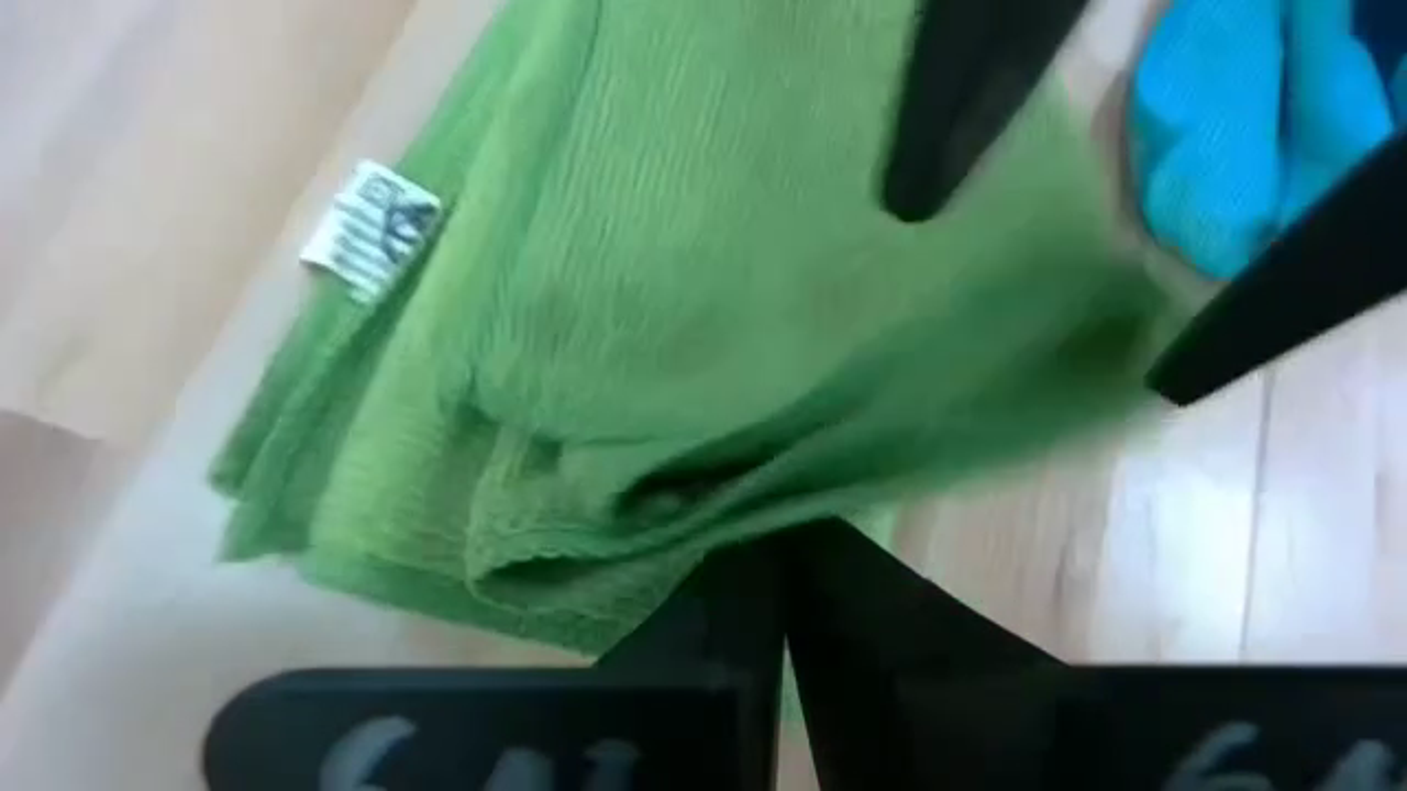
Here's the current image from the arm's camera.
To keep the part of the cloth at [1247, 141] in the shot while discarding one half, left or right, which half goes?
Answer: left
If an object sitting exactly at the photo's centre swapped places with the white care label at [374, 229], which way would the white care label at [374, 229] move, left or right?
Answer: right
